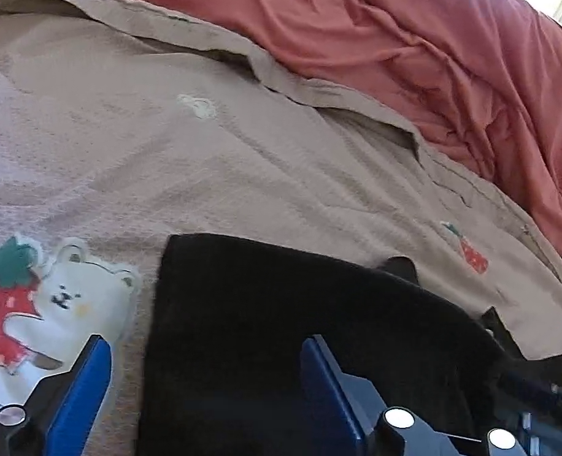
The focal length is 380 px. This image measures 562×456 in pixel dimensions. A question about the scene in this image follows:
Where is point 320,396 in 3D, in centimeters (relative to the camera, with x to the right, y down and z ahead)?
(1.2, 4.5, 9.6)

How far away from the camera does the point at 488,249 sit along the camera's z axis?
0.430 meters

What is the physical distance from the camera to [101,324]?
5.69 inches

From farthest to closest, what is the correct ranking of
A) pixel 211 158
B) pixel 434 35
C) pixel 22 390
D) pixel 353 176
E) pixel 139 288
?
pixel 434 35 → pixel 353 176 → pixel 211 158 → pixel 139 288 → pixel 22 390

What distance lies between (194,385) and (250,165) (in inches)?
6.95

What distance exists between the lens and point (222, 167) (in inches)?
10.16

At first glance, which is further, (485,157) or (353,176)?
(485,157)

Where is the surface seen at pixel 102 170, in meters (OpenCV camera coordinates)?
(-0.100, -0.034, 0.197)

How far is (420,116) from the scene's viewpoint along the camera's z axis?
1.731 ft

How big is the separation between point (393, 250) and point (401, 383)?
0.134m

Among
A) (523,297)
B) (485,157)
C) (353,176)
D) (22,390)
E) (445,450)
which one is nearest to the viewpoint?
(445,450)

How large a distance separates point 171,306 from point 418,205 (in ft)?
0.956

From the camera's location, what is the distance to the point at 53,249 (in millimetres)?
151

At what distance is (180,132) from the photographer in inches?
10.27

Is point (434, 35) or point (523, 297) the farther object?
point (434, 35)

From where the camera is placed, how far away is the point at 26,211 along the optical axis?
0.155m

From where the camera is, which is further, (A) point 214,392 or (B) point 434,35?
(B) point 434,35

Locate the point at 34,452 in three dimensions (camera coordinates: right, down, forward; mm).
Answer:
(-48, 46, 55)

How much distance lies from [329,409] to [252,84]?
36.0 cm

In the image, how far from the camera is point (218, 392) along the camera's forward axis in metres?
0.137

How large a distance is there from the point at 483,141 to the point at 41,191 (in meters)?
0.608

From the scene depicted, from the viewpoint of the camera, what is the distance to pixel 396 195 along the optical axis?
1.207ft
